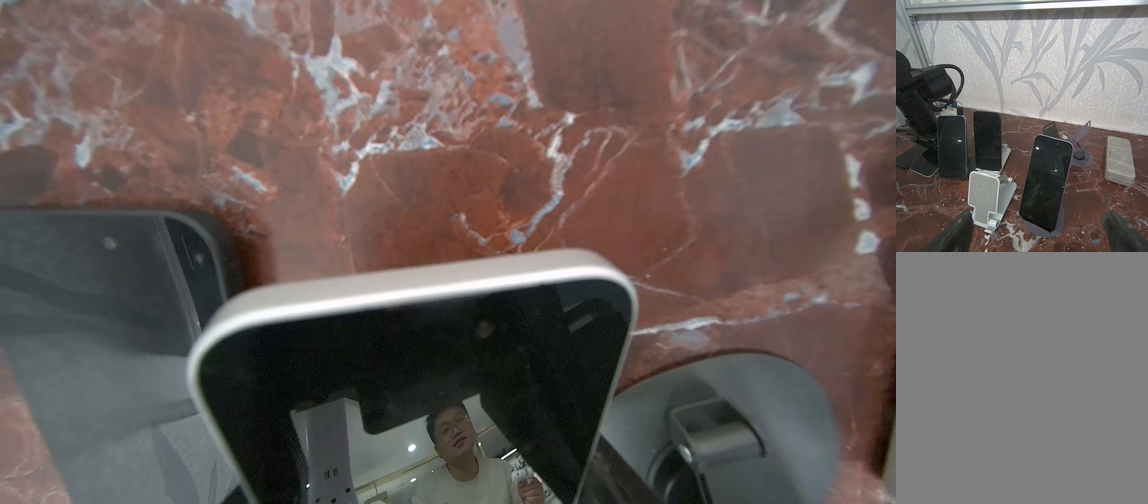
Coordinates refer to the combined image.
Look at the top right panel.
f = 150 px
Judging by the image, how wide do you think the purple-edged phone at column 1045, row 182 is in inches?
A grasp on the purple-edged phone at column 1045, row 182 requires a jaw opening of about 2.7 inches.
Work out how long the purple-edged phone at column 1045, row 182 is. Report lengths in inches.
Judging from the image, the purple-edged phone at column 1045, row 182 is about 5.7 inches long.
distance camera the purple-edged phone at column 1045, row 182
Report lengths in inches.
The purple-edged phone at column 1045, row 182 lies at roughly 10.0 inches from the camera.
